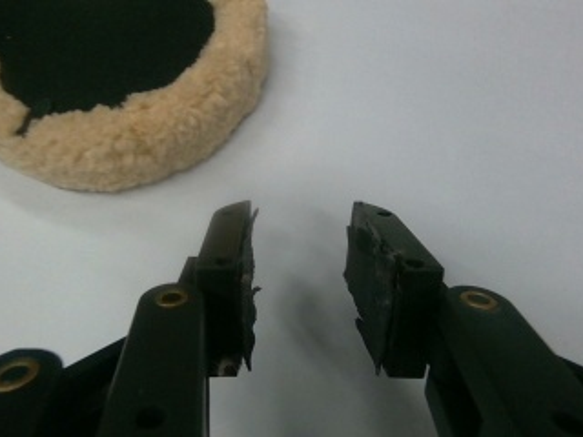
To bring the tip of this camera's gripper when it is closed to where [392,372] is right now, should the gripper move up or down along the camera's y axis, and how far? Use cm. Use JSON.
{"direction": "down", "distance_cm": 2.4}

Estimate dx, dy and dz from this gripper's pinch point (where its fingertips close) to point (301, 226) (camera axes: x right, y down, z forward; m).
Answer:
(0.003, -0.004, 0.029)

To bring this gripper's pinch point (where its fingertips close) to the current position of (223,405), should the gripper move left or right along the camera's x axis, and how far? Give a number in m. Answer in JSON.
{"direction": "left", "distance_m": 0.020}

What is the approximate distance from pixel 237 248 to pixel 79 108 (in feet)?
0.319

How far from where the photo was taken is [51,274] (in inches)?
5.29

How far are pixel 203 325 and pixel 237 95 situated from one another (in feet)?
0.342

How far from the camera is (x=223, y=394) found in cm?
11.5

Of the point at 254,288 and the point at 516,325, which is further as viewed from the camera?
the point at 254,288

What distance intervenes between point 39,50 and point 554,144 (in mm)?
207

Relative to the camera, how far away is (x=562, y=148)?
0.514 ft

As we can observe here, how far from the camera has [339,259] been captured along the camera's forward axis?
0.136 meters

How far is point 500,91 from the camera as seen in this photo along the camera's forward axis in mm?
172

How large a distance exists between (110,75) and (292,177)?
0.079 meters

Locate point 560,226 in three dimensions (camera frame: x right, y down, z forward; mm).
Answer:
(90, 3, 140)

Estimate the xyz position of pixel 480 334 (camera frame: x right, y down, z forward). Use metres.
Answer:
(0.029, 0.018, 0.063)

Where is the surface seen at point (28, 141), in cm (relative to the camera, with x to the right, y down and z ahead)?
(-8.9, -2.6, 12.7)

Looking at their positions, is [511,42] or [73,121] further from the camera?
[511,42]

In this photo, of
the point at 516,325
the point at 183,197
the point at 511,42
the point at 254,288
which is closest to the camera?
the point at 516,325

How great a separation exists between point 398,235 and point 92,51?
14.1 cm

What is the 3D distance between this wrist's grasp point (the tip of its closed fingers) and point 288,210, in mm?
34

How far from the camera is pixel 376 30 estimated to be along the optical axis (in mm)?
195

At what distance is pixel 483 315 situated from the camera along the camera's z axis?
2.65 inches

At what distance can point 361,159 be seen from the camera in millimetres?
156

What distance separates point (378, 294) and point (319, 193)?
7.1 centimetres

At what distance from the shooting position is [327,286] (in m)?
0.131

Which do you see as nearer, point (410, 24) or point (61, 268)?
point (61, 268)

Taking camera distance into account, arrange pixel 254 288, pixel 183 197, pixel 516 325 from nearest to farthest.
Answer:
pixel 516 325
pixel 254 288
pixel 183 197
